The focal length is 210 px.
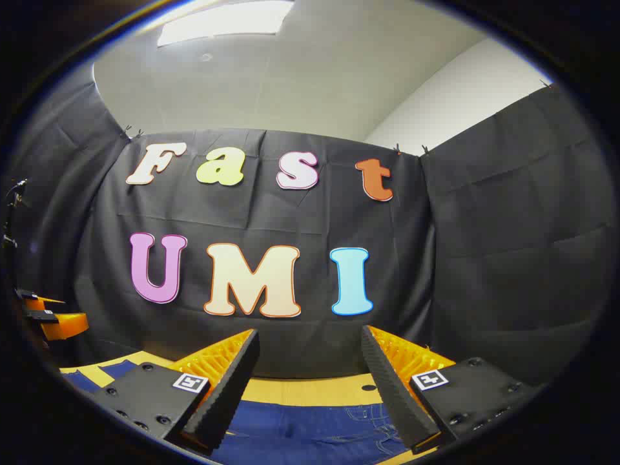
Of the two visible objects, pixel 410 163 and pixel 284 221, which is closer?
pixel 284 221

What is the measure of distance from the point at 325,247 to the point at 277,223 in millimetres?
211

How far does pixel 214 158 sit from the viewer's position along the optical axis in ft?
2.542

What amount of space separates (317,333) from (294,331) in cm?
8.7

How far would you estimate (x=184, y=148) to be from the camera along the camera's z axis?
748 mm

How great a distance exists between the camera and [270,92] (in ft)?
4.642

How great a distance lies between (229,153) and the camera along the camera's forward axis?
2.626 feet

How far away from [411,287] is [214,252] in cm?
85.6

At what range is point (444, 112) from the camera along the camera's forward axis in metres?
1.021

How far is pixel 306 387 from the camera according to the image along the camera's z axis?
0.561m

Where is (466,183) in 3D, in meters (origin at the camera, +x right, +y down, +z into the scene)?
(0.771, -0.281, 0.772)

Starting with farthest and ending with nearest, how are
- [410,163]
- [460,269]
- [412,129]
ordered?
1. [412,129]
2. [410,163]
3. [460,269]

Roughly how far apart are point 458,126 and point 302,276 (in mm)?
1428

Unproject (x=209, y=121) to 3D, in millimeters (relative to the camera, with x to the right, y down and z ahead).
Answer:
(-1045, -1322, 1655)

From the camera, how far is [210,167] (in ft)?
2.486

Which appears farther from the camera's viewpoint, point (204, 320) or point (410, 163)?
point (410, 163)

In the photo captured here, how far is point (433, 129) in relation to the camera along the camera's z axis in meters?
1.148

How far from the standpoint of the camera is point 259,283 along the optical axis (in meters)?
0.658

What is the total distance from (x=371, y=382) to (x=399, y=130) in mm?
2048

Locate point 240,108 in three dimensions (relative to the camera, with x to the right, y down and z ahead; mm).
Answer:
(-675, -1374, 1568)

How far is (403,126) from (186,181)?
1.759 m

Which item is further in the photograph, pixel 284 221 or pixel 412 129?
pixel 412 129

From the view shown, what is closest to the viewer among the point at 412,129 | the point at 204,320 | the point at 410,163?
the point at 204,320
